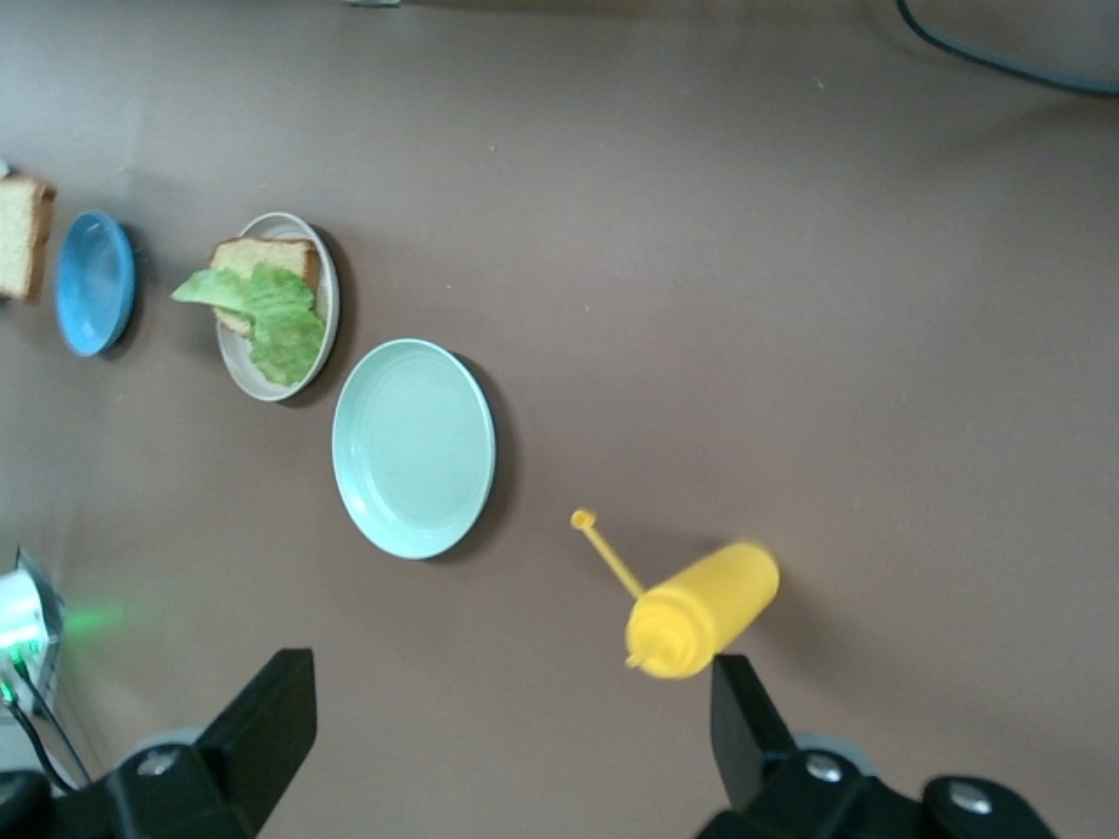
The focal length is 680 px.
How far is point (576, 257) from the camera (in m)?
0.543
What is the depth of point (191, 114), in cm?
83.8
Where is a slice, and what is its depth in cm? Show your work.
Location: (32, 200)
Edges: (27, 179), (27, 301)
Span in the image = 301 - 179 = 122 px
Actual span: about 18.0 cm
Depth = focal length * actual span / span in the image = 680 * 18.0 / 122 = 100.3 cm
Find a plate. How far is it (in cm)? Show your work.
Location: (413, 423)
Edges: (414, 339), (414, 558)
Span in the image = 558 - 339 = 219 px
Actual span: about 20.0 cm
Depth = focal length * actual span / span in the image = 680 * 20.0 / 219 = 62.1 cm
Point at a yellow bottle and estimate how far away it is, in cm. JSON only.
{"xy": [689, 616], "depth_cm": 33.5}
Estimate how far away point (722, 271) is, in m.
0.480
